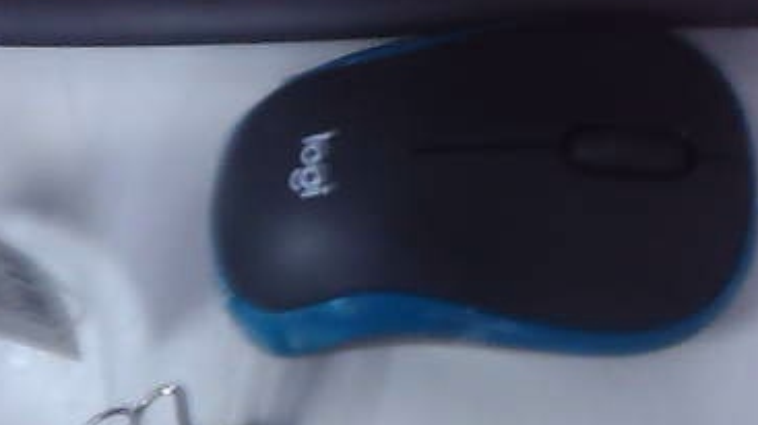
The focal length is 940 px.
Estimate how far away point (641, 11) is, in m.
0.162
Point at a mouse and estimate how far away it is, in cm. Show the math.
Location: (521, 188)
Opposite edges: (213, 192), (752, 188)
Size in pixels = √((752 − 213)² + (192 − 188)²) = 539 px
Actual size ≈ 9.1 cm
Depth = focal length × actual size ÷ size in pixels = 940 × 9.1 ÷ 539 = 15.9 cm
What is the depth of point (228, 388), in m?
0.197
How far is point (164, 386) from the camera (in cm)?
20.3
